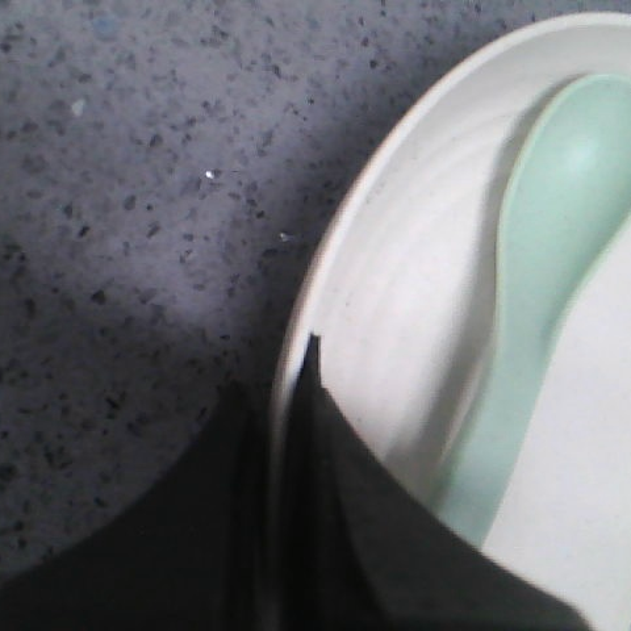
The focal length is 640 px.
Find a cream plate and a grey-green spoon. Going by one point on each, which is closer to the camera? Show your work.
Cream plate: pixel (397, 288), depth ≈ 16.0 cm
Grey-green spoon: pixel (585, 167), depth ≈ 18.3 cm
Comparison: 16.0 < 18.3
Answer: cream plate
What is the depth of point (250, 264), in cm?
14.9
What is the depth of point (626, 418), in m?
0.194
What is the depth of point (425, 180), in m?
0.161
